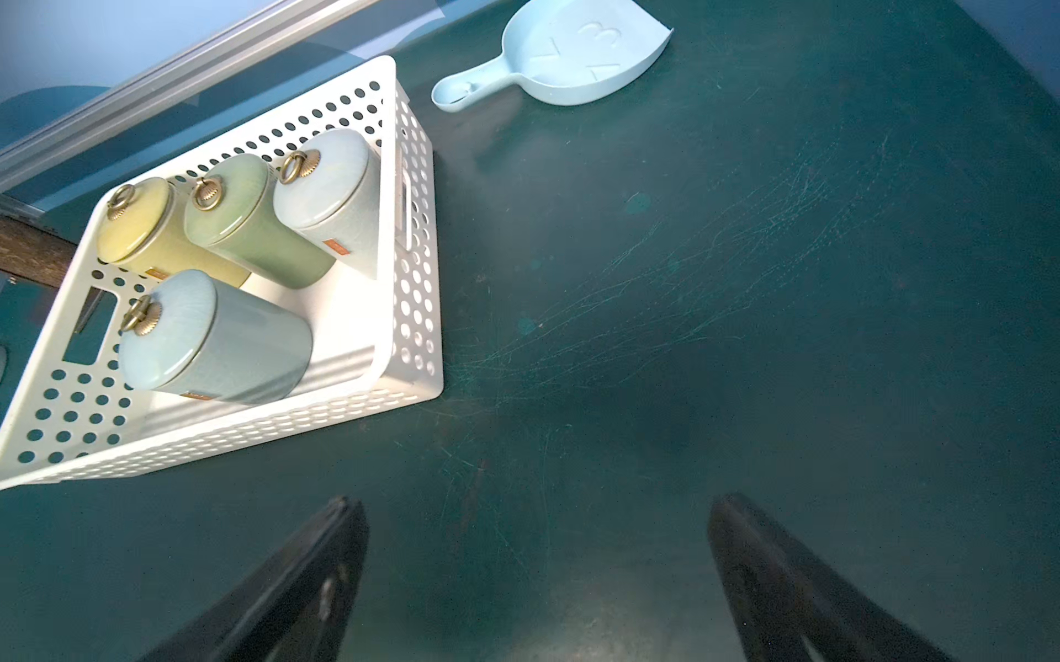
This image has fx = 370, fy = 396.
(1) How far do you reckon the green canister at 229,217 is from the pale blue tea canister at 211,343? Roughly is fine. Reply in plain English.
Solution: About 4 inches, straight-line.
(2) What's the pale blue tea canister at 211,343's width? Roughly is fine. Reply in plain English.
Solution: Somewhere near 3 inches.
(3) How far back from the lens is the white basket? Roughly is fine. Reply in plain English.
Solution: Approximately 8 inches.
